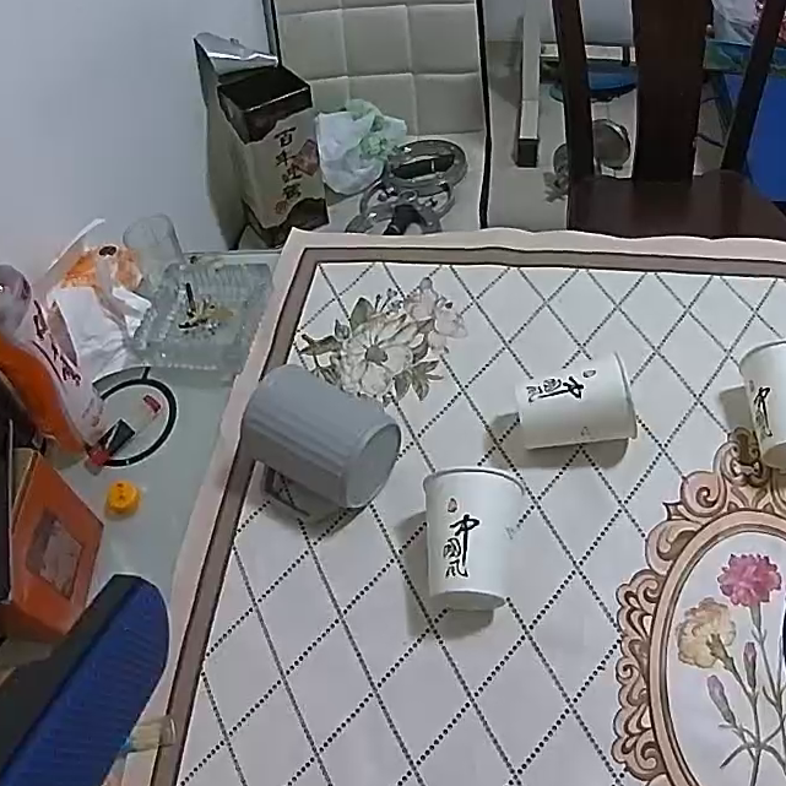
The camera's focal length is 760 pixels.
Suppose you skip the grey ribbed mug at (321, 438) except when it is farther from the camera than the dark wooden chair at (668, 58). Do you skip the grey ribbed mug at (321, 438)? yes
To avoid crossing, the arm entering from the image's left edge should take which object, the dark wooden chair at (668, 58) or the grey ribbed mug at (321, 438)? the grey ribbed mug
